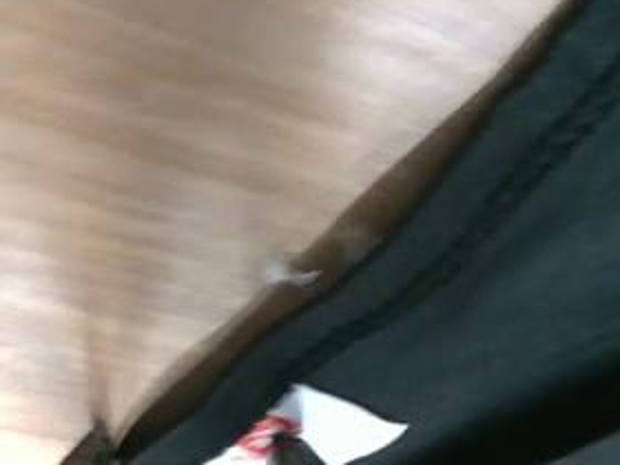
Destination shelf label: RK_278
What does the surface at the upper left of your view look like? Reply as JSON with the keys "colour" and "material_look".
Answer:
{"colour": "light tan", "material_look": "wood-like"}
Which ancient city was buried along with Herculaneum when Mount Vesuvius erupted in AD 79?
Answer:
Pompeii
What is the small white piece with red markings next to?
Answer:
It is next to the dark fabric, at the bottom of the view.
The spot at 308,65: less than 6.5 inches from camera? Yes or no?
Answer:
Yes.
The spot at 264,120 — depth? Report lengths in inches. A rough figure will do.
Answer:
4
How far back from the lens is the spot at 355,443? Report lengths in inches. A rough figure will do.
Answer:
6
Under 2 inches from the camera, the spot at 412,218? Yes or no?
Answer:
No.
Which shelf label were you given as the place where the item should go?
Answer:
The item should go to the shelf labelled RK_278.
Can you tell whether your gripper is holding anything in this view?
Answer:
No, only small dark shapes show at the bottom edge, and it isn't clear that they are holding anything.
